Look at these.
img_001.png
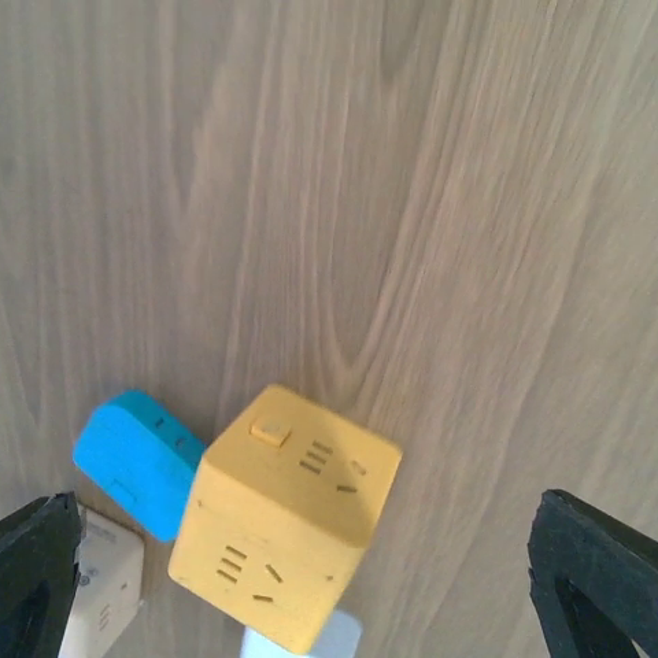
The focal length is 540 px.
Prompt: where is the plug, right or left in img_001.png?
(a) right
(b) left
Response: b

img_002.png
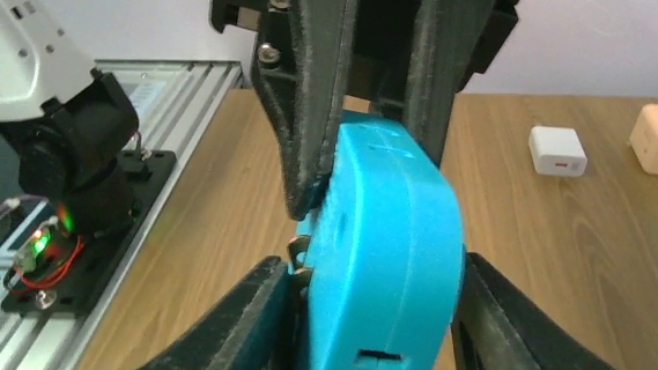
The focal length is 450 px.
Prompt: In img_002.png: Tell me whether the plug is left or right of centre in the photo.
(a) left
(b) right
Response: b

